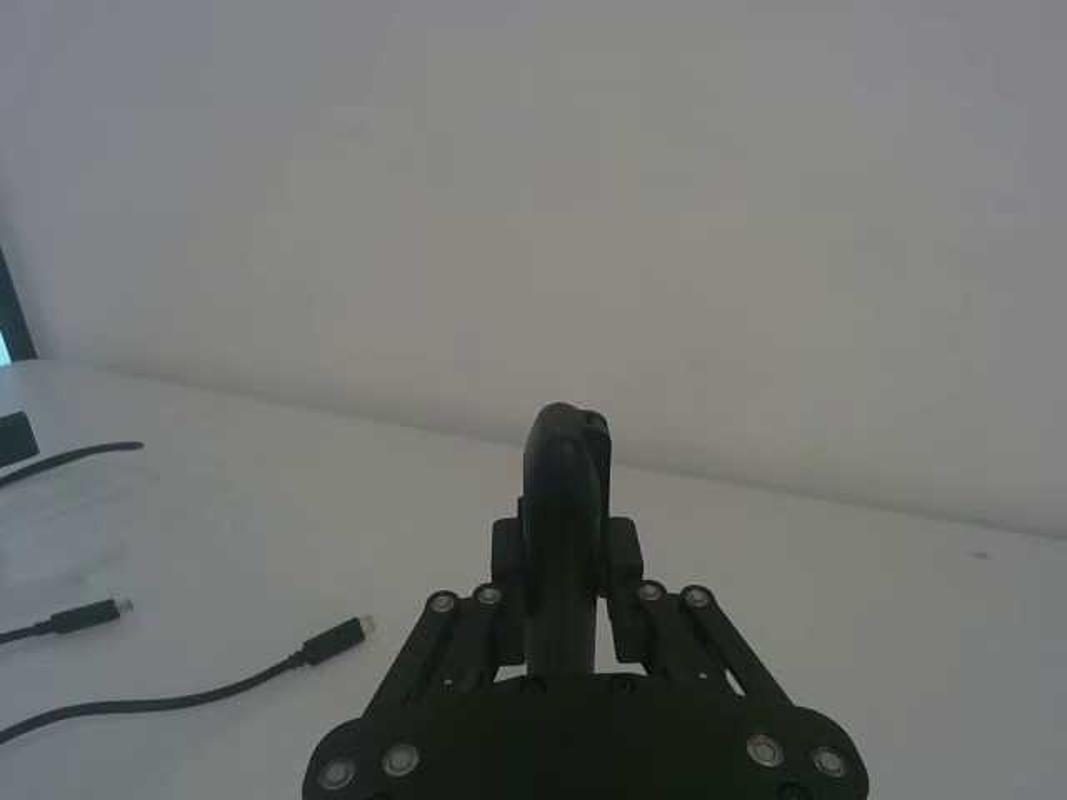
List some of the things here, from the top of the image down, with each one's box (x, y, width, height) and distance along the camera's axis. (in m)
1. black USB cable: [0, 442, 145, 46], 0.485 m
2. black USB cable: [0, 598, 132, 47], 0.338 m
3. black USB cable: [0, 617, 373, 128], 0.326 m

